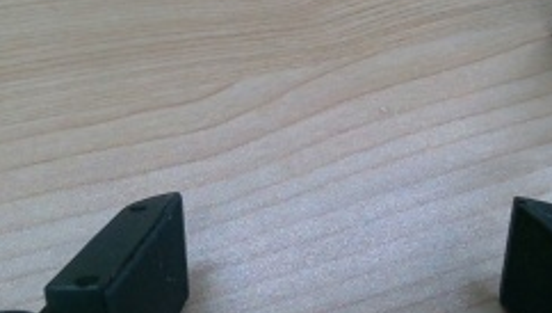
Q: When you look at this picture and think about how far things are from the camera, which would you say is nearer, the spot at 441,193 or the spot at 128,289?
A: spot at 128,289
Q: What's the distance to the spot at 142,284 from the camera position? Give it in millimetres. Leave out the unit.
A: 73
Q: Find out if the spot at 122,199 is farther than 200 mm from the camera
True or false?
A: false
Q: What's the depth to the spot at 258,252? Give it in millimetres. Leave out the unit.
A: 111
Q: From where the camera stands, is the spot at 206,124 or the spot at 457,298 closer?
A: spot at 457,298
